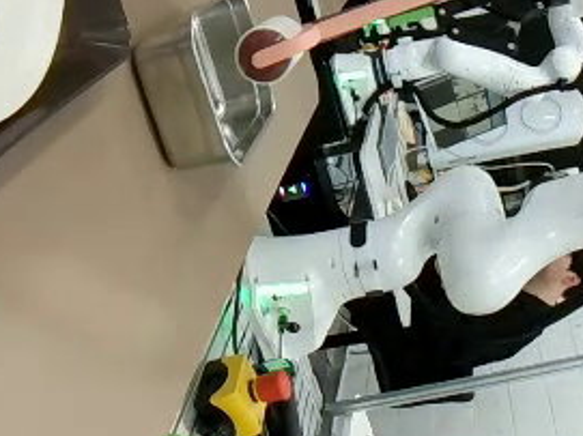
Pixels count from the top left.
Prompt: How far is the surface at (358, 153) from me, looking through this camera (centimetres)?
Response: It's about 223 centimetres away.

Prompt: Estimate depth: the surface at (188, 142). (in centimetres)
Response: Close to 59 centimetres.

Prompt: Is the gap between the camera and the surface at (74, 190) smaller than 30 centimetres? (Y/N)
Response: N

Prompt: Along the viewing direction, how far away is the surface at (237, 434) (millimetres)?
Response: About 915 millimetres from the camera.

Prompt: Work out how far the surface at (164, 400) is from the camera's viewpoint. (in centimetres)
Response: Close to 52 centimetres.

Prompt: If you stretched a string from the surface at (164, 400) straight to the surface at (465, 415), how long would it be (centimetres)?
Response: 353 centimetres

